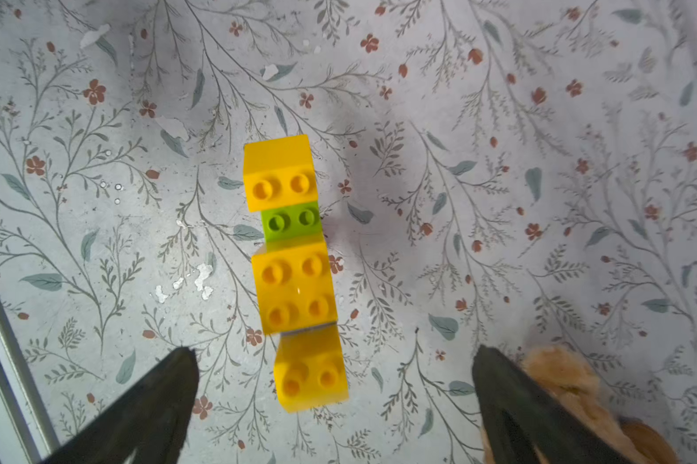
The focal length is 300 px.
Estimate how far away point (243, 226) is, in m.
0.27
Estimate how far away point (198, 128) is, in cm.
27.0
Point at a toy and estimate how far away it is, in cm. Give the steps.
Position in the image: (291, 268)
Opposite edges: (254, 279), (329, 268)
Apparent span = √((329 − 254)² + (279 − 268)²) = 76 px
True span ≈ 3.1 cm
Depth = focal length × true span ÷ apparent span = 300 × 3.1 ÷ 76 = 12.2 cm
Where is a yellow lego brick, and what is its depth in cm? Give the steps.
Position in the image: (279, 178)
Opposite edges: (243, 179), (313, 166)
Apparent span = √((313 − 243)² + (179 − 166)²) = 71 px
True span ≈ 3.1 cm
Depth = focal length × true span ÷ apparent span = 300 × 3.1 ÷ 71 = 13.1 cm
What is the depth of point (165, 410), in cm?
8.1
